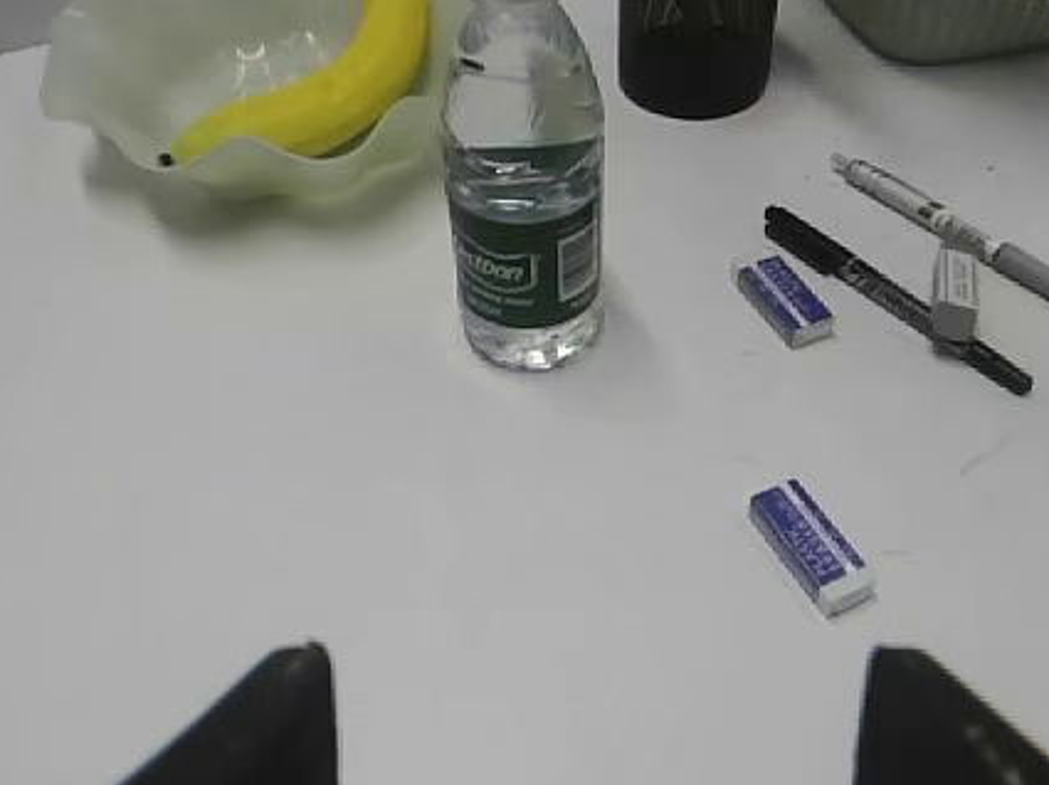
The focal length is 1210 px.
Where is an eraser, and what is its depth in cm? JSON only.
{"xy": [808, 544], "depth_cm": 41.7}
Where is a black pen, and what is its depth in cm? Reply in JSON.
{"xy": [803, 240], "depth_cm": 52.9}
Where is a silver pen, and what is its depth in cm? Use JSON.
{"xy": [1018, 265], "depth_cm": 51.7}
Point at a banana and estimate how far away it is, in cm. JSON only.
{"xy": [309, 117], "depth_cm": 55.7}
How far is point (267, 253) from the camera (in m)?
0.539
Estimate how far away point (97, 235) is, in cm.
54.8
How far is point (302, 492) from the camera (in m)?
0.447
